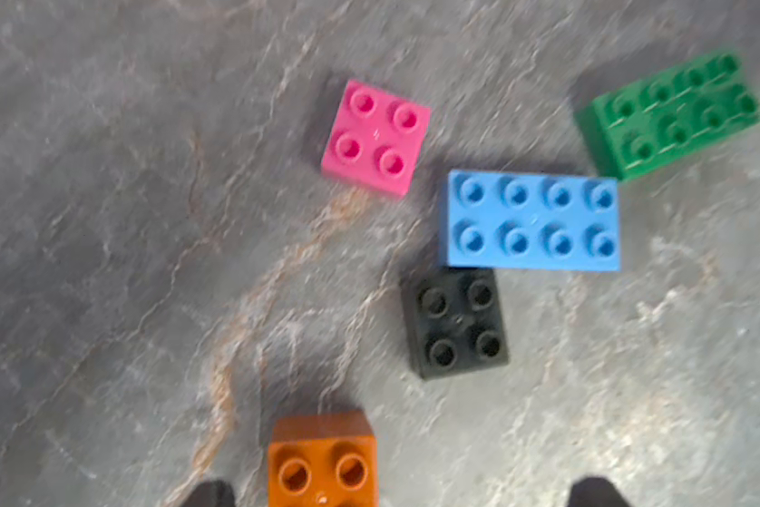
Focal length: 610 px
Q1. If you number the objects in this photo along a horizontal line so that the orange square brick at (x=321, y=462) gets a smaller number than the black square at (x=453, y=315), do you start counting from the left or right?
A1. left

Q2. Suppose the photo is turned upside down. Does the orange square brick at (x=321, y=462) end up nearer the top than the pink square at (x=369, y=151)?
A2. yes

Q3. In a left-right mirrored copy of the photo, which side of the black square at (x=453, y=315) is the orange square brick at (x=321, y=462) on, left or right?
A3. right

